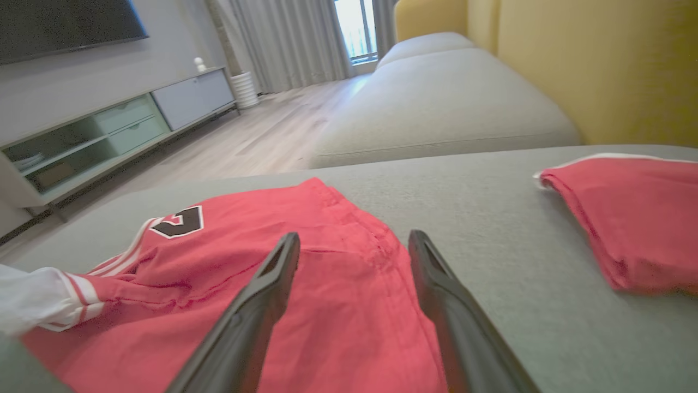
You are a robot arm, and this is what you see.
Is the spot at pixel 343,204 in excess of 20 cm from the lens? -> Yep.
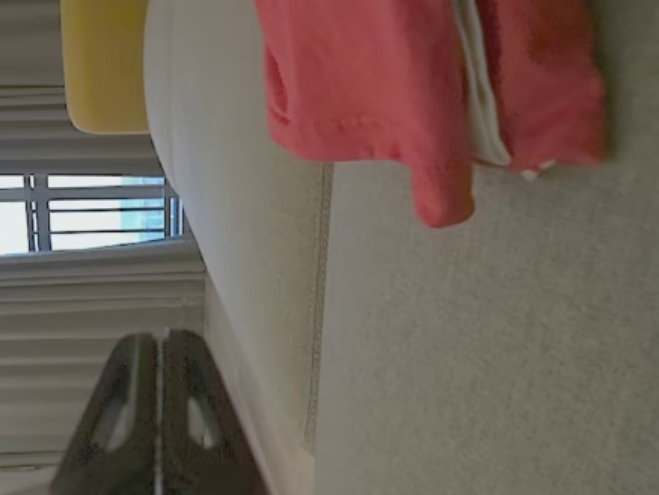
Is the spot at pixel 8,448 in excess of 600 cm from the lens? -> Nope.
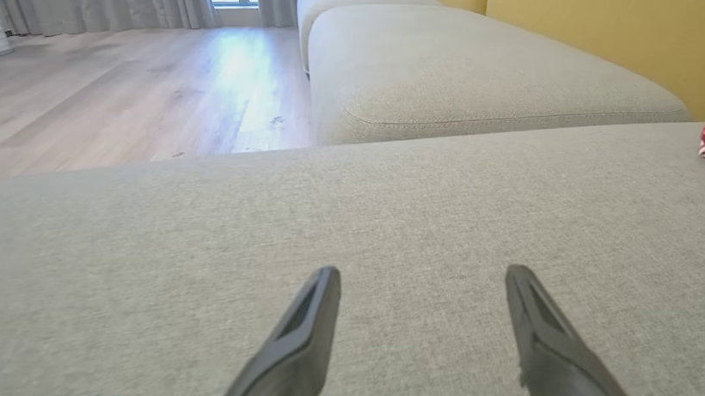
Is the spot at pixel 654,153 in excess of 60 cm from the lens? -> Nope.
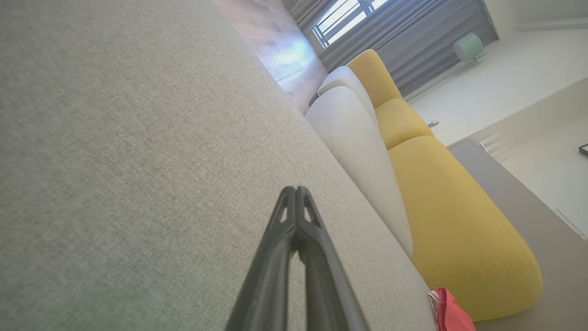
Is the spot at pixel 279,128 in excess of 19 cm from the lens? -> Yep.
